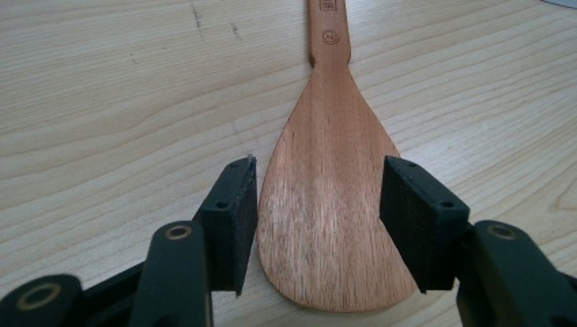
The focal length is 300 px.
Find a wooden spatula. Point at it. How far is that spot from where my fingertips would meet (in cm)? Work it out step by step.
Where the fingertips would meet: at (314, 183), depth ≈ 11.4 cm
Wooden spatula: at (334, 265), depth ≈ 12.3 cm
Ahead = object depth − fingertip depth = 12.3 − 11.4 = 0.9 cm
Right of the fingertips ≈ 0.9 cm
Down from the fingertips ≈ 3.5 cm
Straight-line distance = √(ahead² + right² + down²) = √(0.9² + 0.9² + 3.5²) = 3.7 cm
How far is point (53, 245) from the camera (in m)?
0.130
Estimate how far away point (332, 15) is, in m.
0.185
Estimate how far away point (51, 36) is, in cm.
17.9
